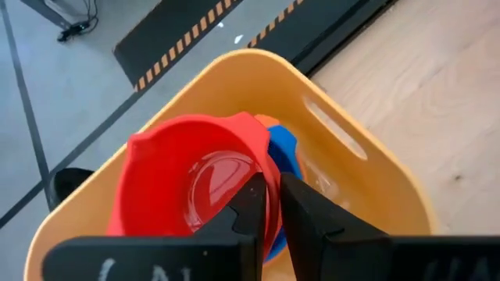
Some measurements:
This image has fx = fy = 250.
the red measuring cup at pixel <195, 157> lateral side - Left.
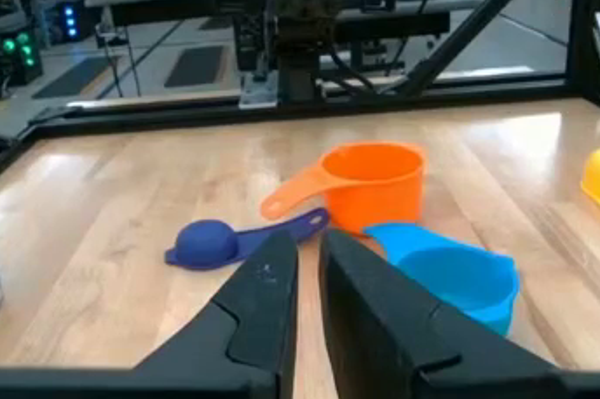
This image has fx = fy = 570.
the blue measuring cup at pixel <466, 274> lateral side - Right.
